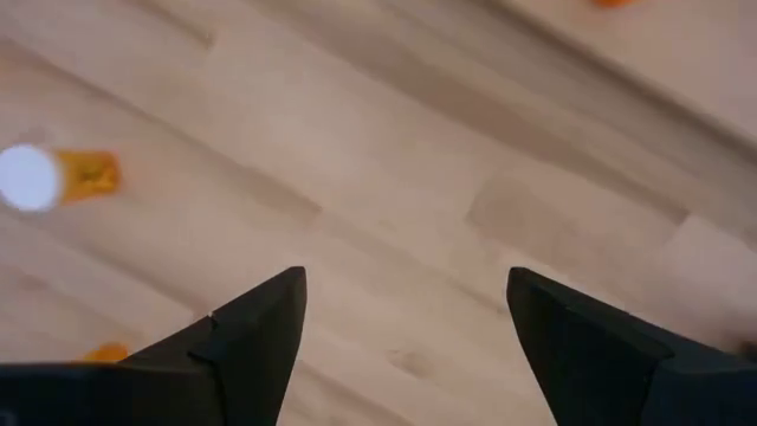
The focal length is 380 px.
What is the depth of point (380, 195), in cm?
31.2
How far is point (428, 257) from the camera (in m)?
0.317
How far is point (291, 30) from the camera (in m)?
0.296
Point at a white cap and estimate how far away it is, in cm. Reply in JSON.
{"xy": [30, 173], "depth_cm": 26.1}
